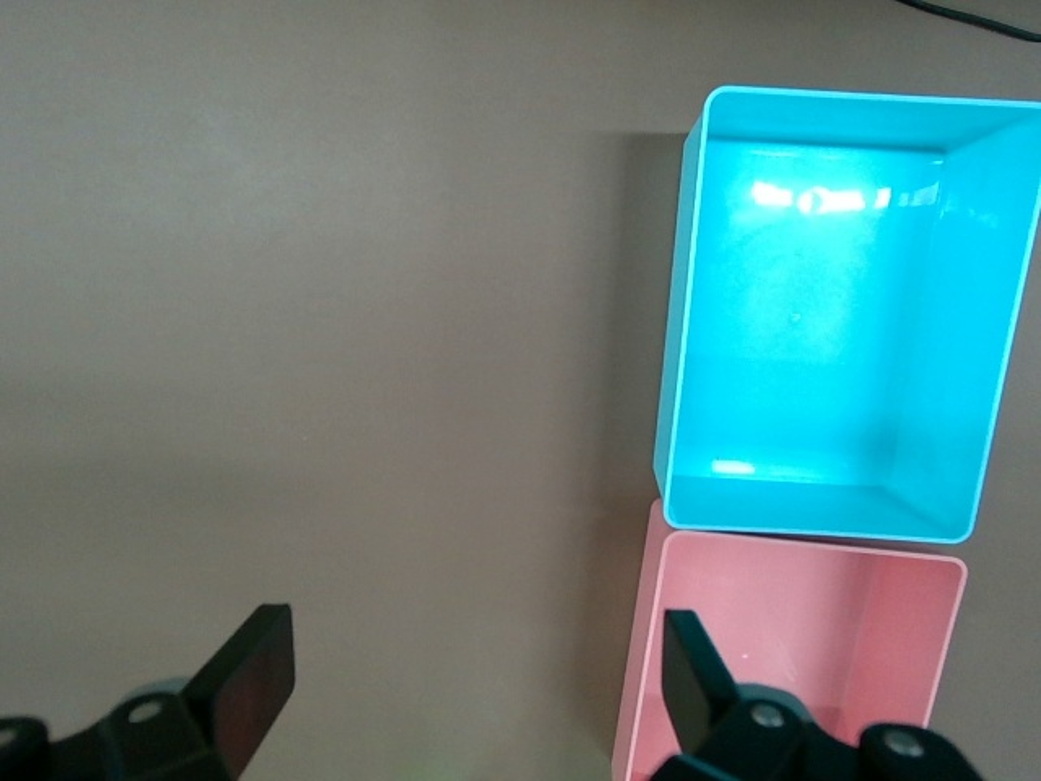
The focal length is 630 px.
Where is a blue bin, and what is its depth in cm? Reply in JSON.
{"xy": [854, 228], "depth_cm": 53.7}
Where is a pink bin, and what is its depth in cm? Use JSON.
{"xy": [836, 625], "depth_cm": 60.6}
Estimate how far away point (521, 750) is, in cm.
64.2
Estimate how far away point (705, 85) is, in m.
0.515
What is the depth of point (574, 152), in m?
0.528
